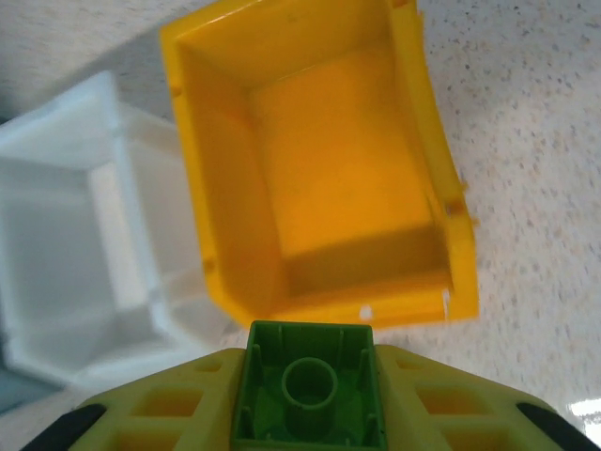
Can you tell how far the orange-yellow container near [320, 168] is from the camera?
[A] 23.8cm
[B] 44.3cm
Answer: [A] 23.8cm
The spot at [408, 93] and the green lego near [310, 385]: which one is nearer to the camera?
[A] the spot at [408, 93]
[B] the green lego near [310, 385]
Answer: [B] the green lego near [310, 385]
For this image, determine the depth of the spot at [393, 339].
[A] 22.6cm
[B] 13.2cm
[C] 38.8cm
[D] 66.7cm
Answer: [A] 22.6cm
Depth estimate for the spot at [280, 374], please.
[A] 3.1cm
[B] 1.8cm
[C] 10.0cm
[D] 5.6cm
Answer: [C] 10.0cm
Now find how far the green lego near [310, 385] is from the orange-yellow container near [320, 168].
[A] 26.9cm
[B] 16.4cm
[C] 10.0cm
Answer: [B] 16.4cm
